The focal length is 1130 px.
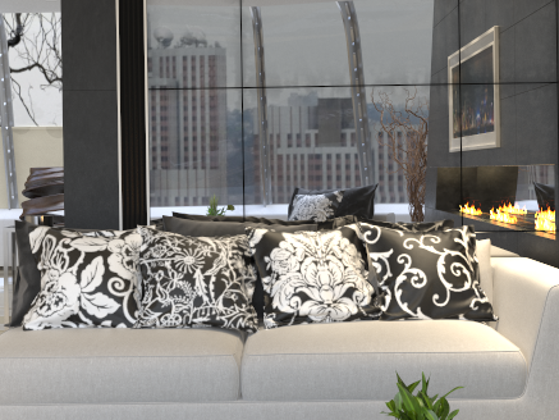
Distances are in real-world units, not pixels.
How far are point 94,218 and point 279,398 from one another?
1.83 m

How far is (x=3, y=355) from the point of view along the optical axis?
464cm

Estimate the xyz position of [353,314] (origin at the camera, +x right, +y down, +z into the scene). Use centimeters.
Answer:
(34, 47, 519)

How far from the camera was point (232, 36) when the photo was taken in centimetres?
594

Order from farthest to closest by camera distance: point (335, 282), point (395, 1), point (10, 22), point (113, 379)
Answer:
point (10, 22) > point (395, 1) > point (335, 282) > point (113, 379)

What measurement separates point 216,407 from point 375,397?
2.10ft

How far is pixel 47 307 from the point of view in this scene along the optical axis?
16.8 feet

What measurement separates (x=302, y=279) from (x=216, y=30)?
1531 millimetres

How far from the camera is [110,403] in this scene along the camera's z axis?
15.1 ft

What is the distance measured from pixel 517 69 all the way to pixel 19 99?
8.95 meters

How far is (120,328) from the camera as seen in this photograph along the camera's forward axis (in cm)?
510

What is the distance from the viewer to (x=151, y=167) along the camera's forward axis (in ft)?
19.6

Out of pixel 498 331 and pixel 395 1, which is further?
pixel 395 1

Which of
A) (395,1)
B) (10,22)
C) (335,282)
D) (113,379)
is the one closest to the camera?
(113,379)

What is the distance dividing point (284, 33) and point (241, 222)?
3.33 ft

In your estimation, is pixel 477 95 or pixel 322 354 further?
pixel 477 95

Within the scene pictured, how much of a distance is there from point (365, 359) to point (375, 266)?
0.87m

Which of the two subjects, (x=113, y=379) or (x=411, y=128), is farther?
(x=411, y=128)

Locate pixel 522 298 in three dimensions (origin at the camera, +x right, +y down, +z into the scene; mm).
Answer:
(1058, 386, 4972)

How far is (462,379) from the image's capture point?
4599 mm

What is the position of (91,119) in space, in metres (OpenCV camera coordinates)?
(-0.99, -0.48, 5.96)

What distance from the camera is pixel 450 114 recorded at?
5.95 meters

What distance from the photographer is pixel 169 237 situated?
5.28m
